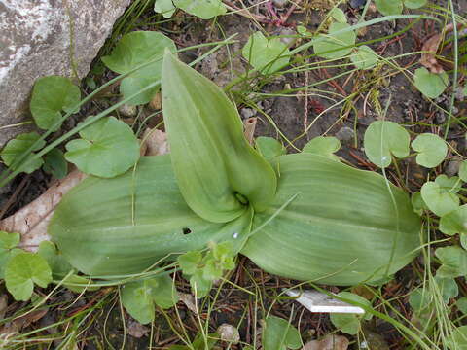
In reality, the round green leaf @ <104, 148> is 0.040 m wide.
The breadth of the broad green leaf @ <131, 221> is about 0.059 m.
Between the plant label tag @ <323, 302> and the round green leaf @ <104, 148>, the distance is 0.143 m.
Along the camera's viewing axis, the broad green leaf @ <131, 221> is 0.362 m out.
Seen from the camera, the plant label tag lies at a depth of 0.359 m.
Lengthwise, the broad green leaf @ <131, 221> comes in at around 0.108 m.
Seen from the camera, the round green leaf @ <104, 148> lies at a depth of 0.371 m.
